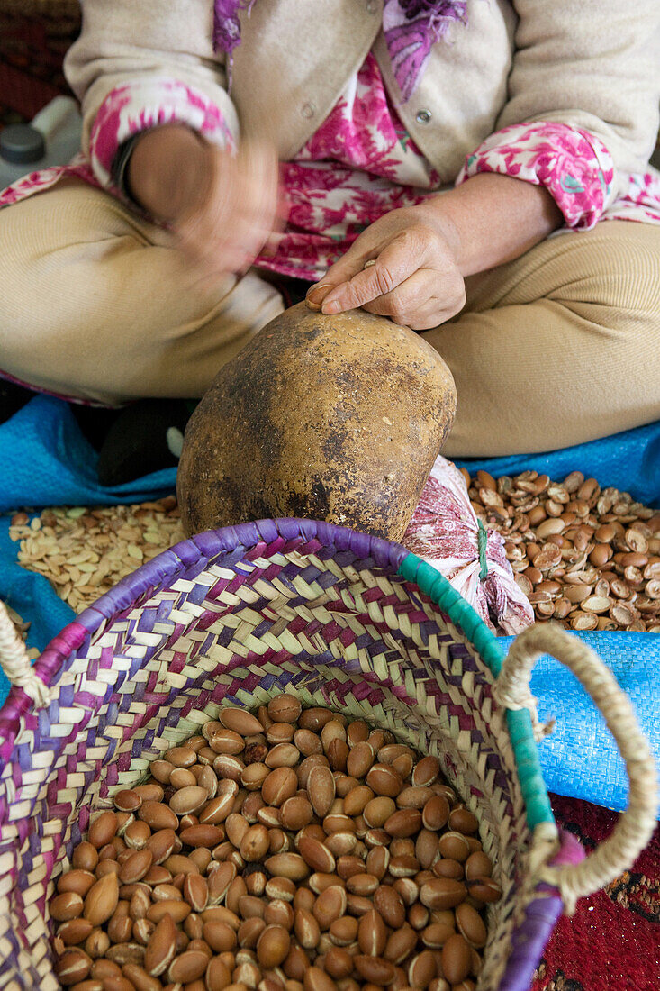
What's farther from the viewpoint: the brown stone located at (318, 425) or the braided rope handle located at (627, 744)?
the brown stone

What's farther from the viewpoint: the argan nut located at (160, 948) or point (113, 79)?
point (113, 79)

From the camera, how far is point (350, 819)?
57.8 centimeters

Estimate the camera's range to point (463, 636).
53.7 centimeters

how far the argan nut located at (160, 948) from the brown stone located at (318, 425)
28.6 centimeters

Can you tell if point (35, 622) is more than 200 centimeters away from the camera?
no

